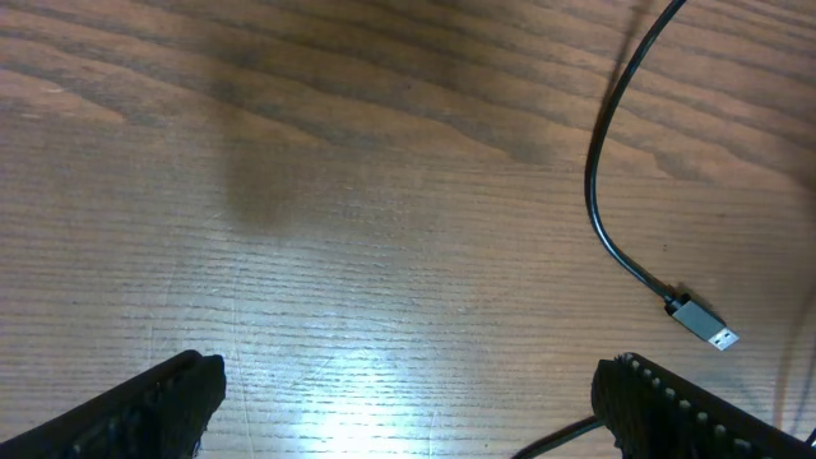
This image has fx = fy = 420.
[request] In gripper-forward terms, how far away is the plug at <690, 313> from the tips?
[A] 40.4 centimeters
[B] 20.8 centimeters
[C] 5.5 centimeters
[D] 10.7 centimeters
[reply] [D] 10.7 centimeters
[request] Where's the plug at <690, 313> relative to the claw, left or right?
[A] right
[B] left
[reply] [A] right
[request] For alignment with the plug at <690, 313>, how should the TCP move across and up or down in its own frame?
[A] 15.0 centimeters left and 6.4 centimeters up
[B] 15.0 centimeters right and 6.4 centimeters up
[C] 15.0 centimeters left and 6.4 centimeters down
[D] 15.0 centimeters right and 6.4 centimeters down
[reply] [D] 15.0 centimeters right and 6.4 centimeters down
